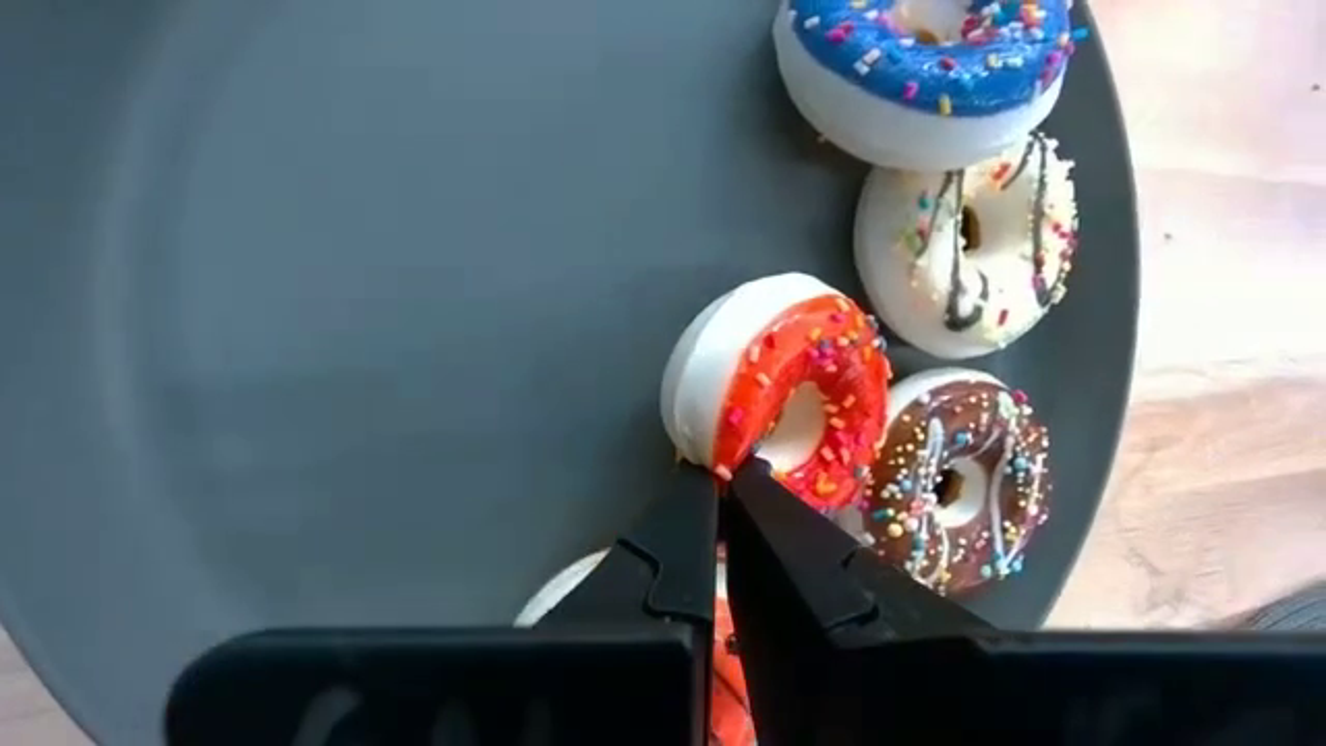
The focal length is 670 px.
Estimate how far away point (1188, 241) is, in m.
0.186
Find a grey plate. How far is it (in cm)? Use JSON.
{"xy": [384, 216], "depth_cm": 10.3}
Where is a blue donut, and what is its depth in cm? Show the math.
Location: (978, 75)
Endpoints: (815, 58), (1065, 58)
Apparent span = 1065 − 815 = 250 px
Actual span ≈ 4.1 cm
Distance = focal length × actual span ÷ apparent span = 670 × 4.1 ÷ 250 = 11.0 cm
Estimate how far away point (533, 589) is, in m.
0.118
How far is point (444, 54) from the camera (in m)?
0.104
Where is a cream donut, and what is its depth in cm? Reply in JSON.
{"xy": [964, 231], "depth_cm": 13.5}
